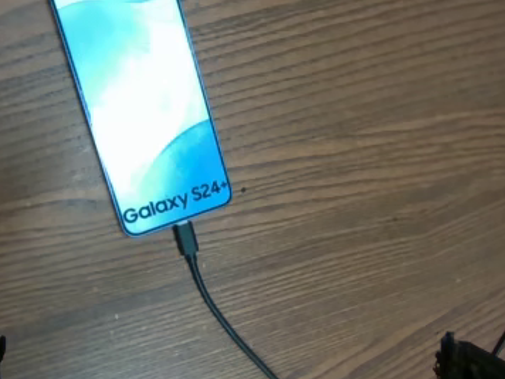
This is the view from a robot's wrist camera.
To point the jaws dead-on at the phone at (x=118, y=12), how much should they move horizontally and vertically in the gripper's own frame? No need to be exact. left by 6 centimeters; up by 5 centimeters
